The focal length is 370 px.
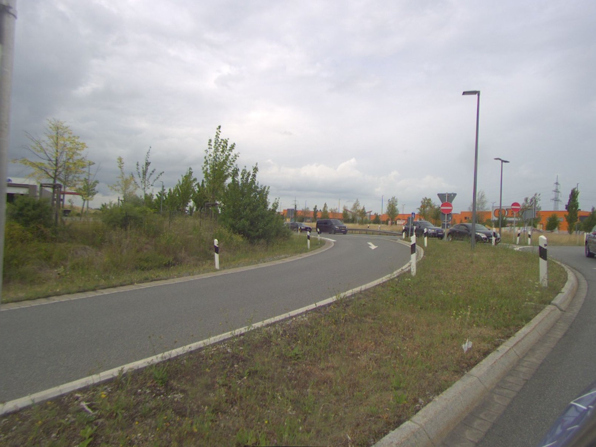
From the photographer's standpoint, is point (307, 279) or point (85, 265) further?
point (85, 265)

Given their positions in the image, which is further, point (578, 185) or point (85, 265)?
point (578, 185)

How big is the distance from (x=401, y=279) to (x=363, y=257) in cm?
647

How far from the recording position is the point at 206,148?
24.3 meters

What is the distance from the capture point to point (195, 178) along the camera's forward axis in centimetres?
3990

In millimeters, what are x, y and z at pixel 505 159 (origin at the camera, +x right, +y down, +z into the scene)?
(18311, -5397, 33320)

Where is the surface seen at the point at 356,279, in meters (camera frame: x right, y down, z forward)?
(1.42, 1.33, 9.16)

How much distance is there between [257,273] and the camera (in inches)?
432

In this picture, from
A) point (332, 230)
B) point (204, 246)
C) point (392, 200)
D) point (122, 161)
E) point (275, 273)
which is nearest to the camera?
point (275, 273)

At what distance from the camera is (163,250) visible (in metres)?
15.3

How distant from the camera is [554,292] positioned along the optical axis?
22.8 feet

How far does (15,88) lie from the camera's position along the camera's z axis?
5.57ft

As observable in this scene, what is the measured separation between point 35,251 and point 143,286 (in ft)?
16.8

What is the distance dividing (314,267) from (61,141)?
36.7 feet

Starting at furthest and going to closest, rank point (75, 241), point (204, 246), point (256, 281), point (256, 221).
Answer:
1. point (256, 221)
2. point (204, 246)
3. point (75, 241)
4. point (256, 281)

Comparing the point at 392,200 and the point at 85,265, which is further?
the point at 392,200

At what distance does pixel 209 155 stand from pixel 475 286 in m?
19.2

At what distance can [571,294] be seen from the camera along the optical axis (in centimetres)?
721

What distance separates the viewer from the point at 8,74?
1.62m

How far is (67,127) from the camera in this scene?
14.8 meters

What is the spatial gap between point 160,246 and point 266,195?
35.7 feet

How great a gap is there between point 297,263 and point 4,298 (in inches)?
342

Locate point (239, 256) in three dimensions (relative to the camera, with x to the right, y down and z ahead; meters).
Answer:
(-2.69, 1.44, 16.88)
